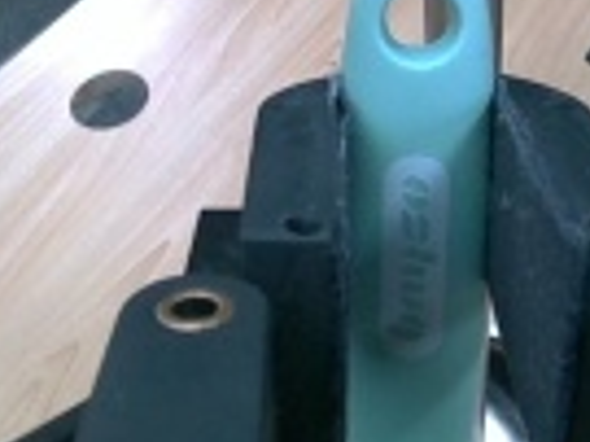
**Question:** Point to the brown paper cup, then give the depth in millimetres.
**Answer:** Not visible

